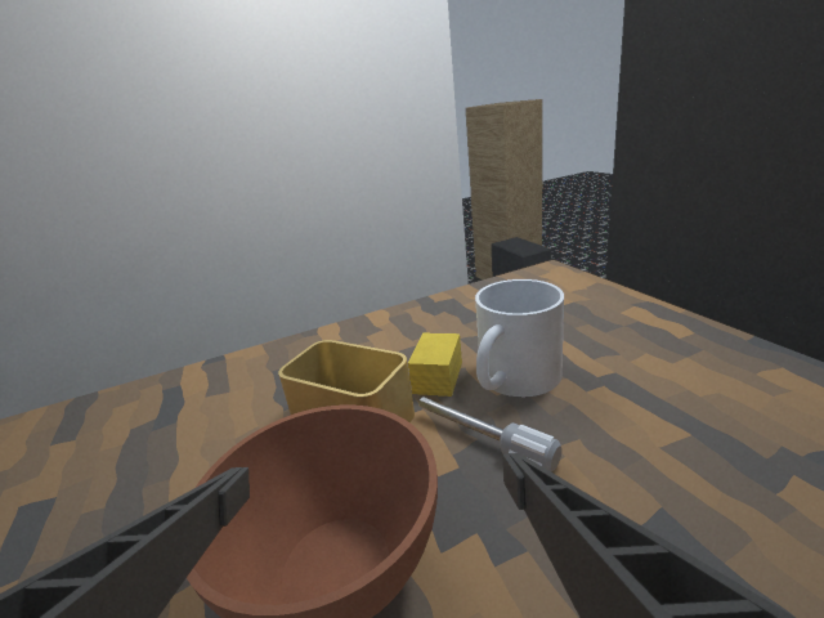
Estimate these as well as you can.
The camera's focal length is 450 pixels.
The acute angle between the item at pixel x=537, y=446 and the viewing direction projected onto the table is 47°.
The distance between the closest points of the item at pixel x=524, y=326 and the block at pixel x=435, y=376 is 2.1 cm.
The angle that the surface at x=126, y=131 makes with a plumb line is 0°.
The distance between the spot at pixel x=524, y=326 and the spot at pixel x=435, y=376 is 9.4 cm.
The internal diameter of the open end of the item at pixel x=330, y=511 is 12.8 cm.
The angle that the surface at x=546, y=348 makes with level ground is 90°.
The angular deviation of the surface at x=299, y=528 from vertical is 41°.
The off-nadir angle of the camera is 65°.
